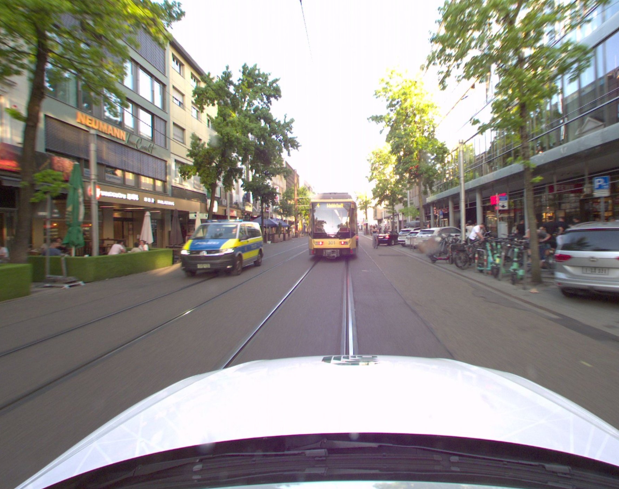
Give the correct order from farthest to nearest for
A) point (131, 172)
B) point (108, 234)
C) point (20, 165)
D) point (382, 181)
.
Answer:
point (382, 181)
point (131, 172)
point (108, 234)
point (20, 165)

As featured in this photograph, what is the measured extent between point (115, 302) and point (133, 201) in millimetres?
12480

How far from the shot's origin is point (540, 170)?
15.4m

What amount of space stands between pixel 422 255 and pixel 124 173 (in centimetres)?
1895

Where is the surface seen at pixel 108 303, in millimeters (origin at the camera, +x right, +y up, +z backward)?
(-4497, -1286, -8336)

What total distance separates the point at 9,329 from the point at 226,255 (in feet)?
20.0

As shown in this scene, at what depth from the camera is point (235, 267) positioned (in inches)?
474

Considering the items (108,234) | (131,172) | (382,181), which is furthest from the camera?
(382,181)

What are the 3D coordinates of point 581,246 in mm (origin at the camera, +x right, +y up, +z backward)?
(5530, -40, -6314)

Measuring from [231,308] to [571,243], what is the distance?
738cm

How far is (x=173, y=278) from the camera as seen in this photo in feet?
40.0

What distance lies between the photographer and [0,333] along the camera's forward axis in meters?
6.24

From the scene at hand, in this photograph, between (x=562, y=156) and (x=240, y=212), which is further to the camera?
(x=240, y=212)

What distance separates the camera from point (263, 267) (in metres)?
14.6

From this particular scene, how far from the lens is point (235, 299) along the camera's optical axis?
8023mm

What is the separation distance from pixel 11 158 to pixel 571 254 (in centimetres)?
1730

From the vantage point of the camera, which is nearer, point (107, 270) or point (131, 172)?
point (107, 270)

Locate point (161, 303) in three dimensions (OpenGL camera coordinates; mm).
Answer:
(-3201, -1269, -7964)

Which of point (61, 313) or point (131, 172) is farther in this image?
point (131, 172)

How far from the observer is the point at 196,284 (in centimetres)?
1060

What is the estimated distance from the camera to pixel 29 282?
1001cm

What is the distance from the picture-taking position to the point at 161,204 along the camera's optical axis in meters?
22.1

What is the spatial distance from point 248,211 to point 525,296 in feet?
116
